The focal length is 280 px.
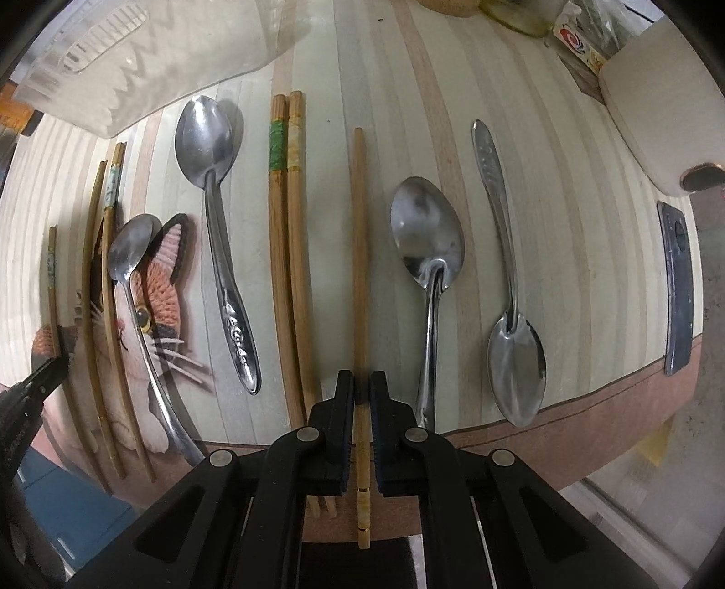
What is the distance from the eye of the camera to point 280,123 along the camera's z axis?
0.124 metres

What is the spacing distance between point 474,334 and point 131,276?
192 mm

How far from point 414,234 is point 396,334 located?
46mm

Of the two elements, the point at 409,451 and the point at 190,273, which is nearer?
the point at 409,451

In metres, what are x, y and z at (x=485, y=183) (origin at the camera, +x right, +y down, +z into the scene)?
(0.063, -0.058, 0.128)

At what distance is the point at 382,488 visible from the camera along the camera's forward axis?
60mm

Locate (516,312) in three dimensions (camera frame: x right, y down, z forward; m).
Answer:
(0.077, 0.008, 0.126)

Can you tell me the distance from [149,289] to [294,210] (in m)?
0.093

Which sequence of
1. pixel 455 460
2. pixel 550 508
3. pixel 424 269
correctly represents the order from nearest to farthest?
pixel 550 508 < pixel 455 460 < pixel 424 269

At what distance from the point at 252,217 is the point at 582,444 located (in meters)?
0.251

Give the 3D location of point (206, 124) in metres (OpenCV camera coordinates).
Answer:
(-0.080, -0.089, 0.109)

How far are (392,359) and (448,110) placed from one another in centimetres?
13.9

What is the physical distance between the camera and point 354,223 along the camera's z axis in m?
0.126

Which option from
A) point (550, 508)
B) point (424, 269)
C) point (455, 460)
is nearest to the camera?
point (550, 508)

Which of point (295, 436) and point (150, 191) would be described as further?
point (150, 191)

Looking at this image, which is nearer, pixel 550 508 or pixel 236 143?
pixel 550 508

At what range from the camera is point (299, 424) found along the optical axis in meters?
0.124

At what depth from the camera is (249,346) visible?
125 millimetres

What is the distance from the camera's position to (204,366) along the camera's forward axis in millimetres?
124

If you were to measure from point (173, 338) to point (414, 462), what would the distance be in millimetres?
131

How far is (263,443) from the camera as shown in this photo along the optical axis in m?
0.125

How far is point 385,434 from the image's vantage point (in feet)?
0.240

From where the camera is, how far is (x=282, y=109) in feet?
0.407
